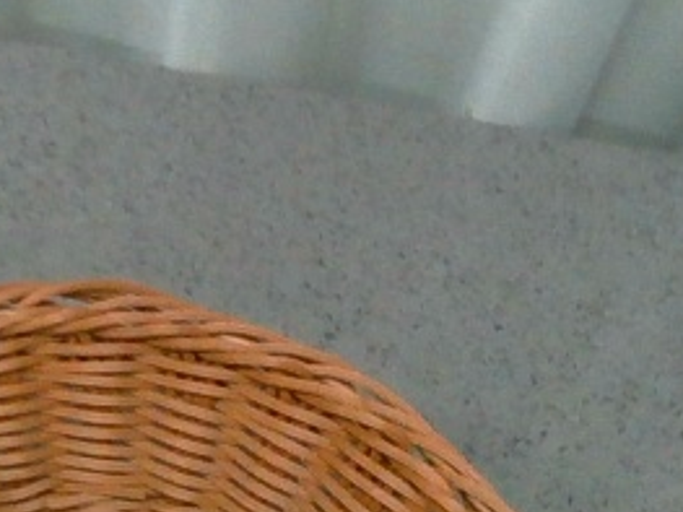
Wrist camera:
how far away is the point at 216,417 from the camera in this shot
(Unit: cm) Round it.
28 centimetres

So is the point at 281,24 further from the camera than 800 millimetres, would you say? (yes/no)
no

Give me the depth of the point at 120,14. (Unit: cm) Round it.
47 centimetres

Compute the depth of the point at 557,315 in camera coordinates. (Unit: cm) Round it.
40 centimetres

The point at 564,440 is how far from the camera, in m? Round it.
0.36 metres

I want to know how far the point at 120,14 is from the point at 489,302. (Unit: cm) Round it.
21 centimetres

